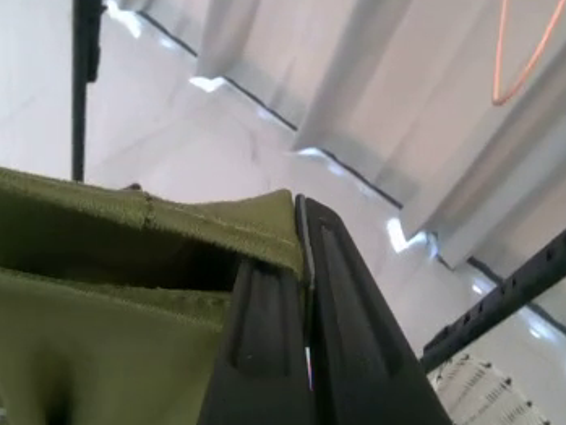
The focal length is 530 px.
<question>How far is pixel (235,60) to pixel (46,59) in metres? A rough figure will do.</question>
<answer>0.6 m.</answer>
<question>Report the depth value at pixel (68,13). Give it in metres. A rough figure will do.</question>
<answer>1.7 m.</answer>
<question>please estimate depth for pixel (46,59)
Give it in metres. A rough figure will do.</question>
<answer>1.6 m.</answer>
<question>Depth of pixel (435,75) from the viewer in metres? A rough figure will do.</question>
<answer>1.4 m.</answer>
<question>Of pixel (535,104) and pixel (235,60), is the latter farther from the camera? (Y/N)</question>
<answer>Y.</answer>
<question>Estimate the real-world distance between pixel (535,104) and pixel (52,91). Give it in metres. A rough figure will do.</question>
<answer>1.2 m.</answer>
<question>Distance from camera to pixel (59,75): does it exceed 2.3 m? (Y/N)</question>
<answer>N.</answer>
